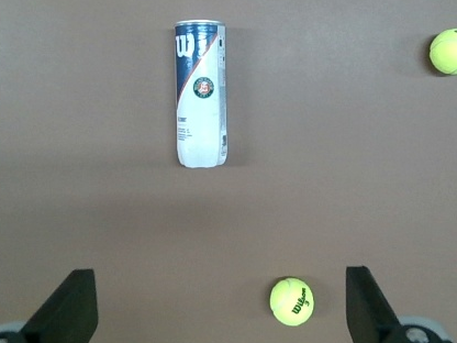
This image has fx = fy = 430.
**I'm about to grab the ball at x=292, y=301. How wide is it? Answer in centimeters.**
6.9 centimeters

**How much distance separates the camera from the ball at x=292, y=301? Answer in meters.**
0.632 meters

